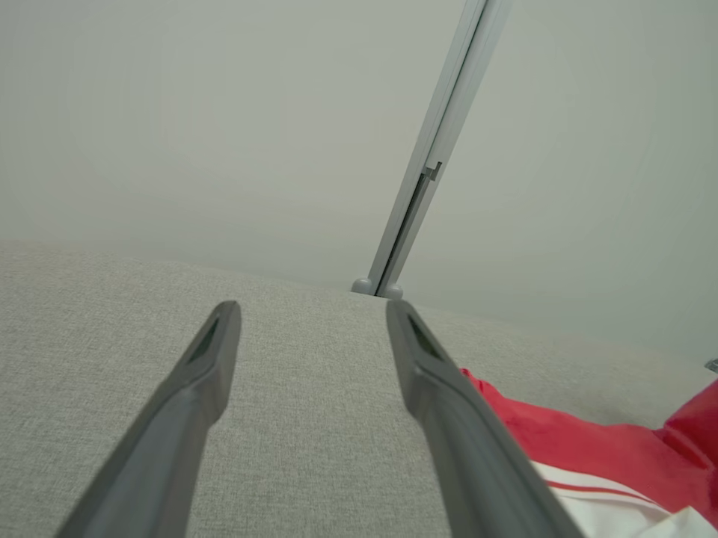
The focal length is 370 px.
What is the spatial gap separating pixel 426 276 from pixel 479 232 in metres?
0.139

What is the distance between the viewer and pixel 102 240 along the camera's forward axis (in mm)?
647

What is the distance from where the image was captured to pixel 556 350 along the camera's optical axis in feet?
1.511

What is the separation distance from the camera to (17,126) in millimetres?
543

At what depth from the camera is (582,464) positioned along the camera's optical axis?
0.269 meters

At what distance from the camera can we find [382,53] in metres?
0.602

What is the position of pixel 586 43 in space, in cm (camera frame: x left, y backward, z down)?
(-37.8, -64.5, -37.6)

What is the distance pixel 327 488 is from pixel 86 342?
0.624 ft

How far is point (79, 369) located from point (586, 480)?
1.118 feet

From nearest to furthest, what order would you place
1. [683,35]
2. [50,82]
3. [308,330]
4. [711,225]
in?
[308,330] → [50,82] → [683,35] → [711,225]

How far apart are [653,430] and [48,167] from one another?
2.964ft

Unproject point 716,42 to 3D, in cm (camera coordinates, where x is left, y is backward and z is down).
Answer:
(-62.6, -67.3, -39.9)

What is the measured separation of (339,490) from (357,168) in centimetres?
56.9

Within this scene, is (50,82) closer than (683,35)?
Yes

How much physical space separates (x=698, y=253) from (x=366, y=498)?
103.4 centimetres

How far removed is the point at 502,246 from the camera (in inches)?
31.31

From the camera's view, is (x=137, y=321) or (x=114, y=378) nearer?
(x=114, y=378)

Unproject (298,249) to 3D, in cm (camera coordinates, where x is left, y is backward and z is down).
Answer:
(12.0, -72.7, -3.8)

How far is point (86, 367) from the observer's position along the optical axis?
0.215 m

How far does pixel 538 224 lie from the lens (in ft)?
2.574

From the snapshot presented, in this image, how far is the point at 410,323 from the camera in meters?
0.096

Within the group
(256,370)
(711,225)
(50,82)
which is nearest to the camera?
(256,370)
